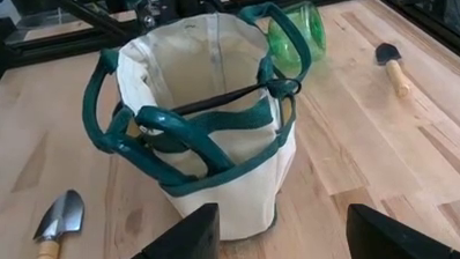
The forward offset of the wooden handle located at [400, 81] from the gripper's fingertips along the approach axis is 15.9 inches.
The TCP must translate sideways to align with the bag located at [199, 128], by 1.9 inches to the left.
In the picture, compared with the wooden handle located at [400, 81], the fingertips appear lower.
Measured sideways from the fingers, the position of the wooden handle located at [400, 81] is 7.3 inches to the right.
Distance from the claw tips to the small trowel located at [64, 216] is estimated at 14.0 inches.
